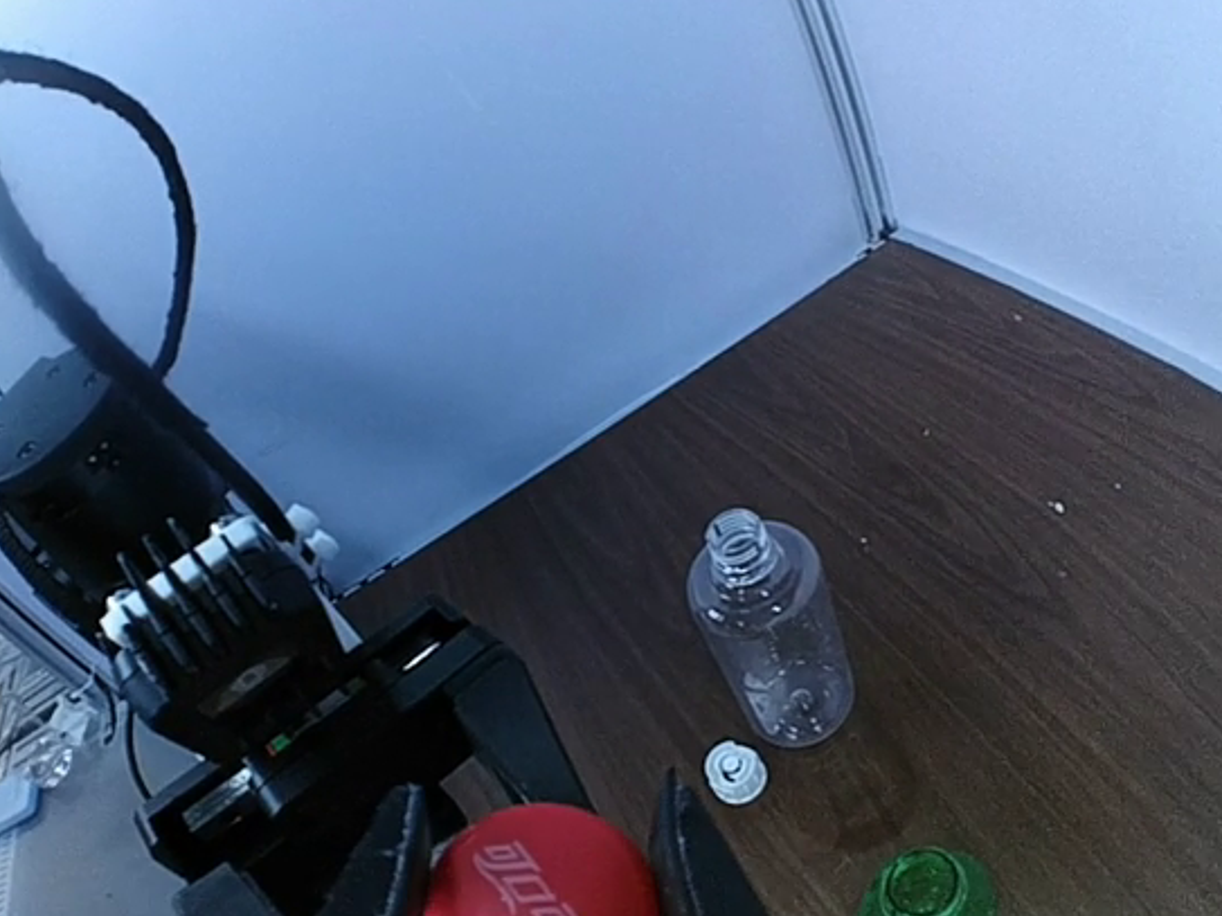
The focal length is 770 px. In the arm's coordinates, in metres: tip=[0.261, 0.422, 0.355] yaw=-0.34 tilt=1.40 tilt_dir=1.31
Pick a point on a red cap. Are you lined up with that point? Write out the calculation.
Red cap: pixel (543, 885)
Going straight down, the gripper lands at: (538, 830)
Gap right in the image ≈ 0.004 m
Gap up in the image ≈ -0.011 m
Image right, in the arm's axes = (cos(yaw), sin(yaw)) = (cos(-0.34), sin(-0.34)) = (0.943, -0.333)
Image up, in the arm's axes = (-sin(yaw), cos(yaw)) = (0.333, 0.943)
Move = gap right · image right + gap up · image up = 0.004 · (0.943, -0.333) + (-0.011) · (0.333, 0.943) = (0.000, -0.012) m
Goal = tip + move = (0.261, 0.422) + (0.000, -0.012) = (0.261, 0.410) m
Distance to move = √(0.000² + (-0.012)²) = 0.012 m
Lined up (within 0.02 m)? 0.012 < 0.02, so yes
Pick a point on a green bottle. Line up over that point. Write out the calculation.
Green bottle: pixel (928, 910)
Going straight down, the gripper lands at: (538, 830)
Gap right in the image ≈ 0.053 m
Gap up in the image ≈ 0.021 m, ignoring height (the point only appears below the landing spot because of the viewpoint)
Image right, in the arm's axes = (cos(yaw), sin(yaw)) = (cos(-0.34), sin(-0.34)) = (0.943, -0.333)
Image up, in the arm's axes = (-sin(yaw), cos(yaw)) = (0.333, 0.943)
Move = gap right · image right + gap up · image up = 0.053 · (0.943, -0.333) + 0.021 · (0.333, 0.943) = (0.057, 0.002) m
Goal = tip + move = (0.261, 0.422) + (0.057, 0.002) = (0.318, 0.424) m
Distance to move = √(0.057² + 0.002²) = 0.057 m
Lined up to begin with (within 0.02 m)? 0.057 ≥ 0.02, so no
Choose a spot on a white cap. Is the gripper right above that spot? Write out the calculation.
White cap: pixel (737, 775)
Going straight down, the gripper lands at: (538, 830)
Gap right in the image ≈ -0.022 m, ignoring height (the point only appears right of the landing spot because of the viewpoint)
Gap up in the image ≈ 0.163 m
Image right, in the arm's axes = (cos(yaw), sin(yaw)) = (cos(-0.34), sin(-0.34)) = (0.943, -0.333)
Image up, in the arm's axes = (-sin(yaw), cos(yaw)) = (0.333, 0.943)
Move = gap right · image right + gap up · image up = -0.022 · (0.943, -0.333) + 0.163 · (0.333, 0.943) = (0.034, 0.161) m
Goal = tip + move = (0.261, 0.422) + (0.034, 0.161) = (0.295, 0.583) m
Distance to move = √(0.034² + 0.161²) = 0.165 m
Lined up (within 0.02 m)? 0.165 ≥ 0.02, so no
